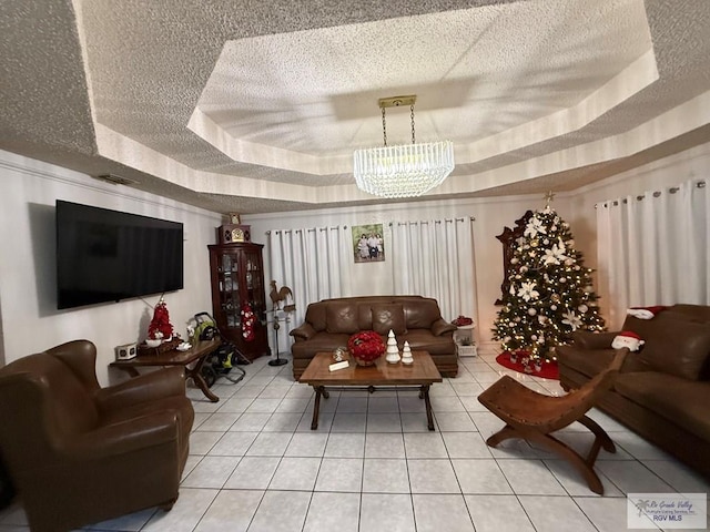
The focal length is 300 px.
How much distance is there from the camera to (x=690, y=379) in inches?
85.4

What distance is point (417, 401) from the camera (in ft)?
10.0

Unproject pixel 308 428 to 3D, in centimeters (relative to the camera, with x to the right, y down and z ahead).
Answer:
(-40, 142, 266)

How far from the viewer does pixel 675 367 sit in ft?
7.44

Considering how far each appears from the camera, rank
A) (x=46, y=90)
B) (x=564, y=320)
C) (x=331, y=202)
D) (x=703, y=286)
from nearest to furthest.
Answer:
(x=46, y=90)
(x=703, y=286)
(x=564, y=320)
(x=331, y=202)

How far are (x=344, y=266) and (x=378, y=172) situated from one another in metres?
2.45

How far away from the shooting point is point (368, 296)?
4.77 metres

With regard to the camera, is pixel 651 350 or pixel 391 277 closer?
pixel 651 350

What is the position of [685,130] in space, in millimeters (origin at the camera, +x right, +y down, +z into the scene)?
(2499, -1029, 2303)

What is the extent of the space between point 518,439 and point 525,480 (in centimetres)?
49

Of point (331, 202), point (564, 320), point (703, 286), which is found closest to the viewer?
point (703, 286)

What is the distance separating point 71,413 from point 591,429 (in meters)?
3.25

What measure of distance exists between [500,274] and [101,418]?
4.87 meters

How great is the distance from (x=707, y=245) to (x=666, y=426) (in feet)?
5.63

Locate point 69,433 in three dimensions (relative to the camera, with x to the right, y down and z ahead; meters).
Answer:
(-1.55, 0.91, 1.65)

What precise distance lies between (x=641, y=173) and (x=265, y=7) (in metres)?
4.04

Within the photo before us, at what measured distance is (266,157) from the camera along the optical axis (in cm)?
321

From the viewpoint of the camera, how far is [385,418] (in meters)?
2.78

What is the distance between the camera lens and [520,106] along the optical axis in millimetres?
2607

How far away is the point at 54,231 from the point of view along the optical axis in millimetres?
2428

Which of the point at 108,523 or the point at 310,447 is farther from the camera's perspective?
the point at 310,447

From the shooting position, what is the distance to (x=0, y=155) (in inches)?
80.4

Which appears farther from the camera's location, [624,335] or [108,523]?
[624,335]
